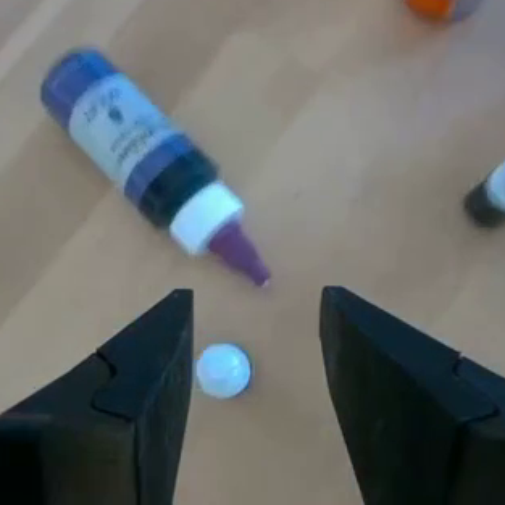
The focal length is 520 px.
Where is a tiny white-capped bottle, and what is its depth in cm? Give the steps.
Pixel: (223, 371)
Edge pixels: (223, 344), (223, 397)
Size in the image = 397 − 344 = 53 px
Physical size ≈ 1.7 cm
Distance = focal length × physical size / size in the image = 520 × 1.7 / 53 = 16.7 cm
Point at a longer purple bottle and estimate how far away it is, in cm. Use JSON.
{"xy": [142, 158], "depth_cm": 19.6}
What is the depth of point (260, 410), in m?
0.198
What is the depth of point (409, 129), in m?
0.221
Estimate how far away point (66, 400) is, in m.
0.061
